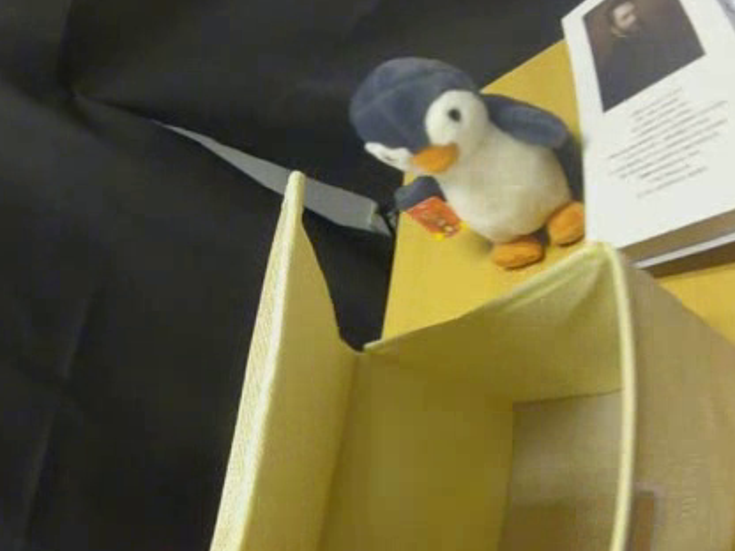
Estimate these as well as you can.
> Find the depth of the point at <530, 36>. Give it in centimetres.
About 62.4 centimetres.
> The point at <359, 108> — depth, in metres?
About 0.425 metres.
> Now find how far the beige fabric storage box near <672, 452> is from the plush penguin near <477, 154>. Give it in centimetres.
About 29.6 centimetres.
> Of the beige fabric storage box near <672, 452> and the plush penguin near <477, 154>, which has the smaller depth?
The beige fabric storage box.
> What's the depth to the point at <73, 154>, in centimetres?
About 83.9 centimetres.
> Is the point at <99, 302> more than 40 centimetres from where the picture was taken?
Yep.
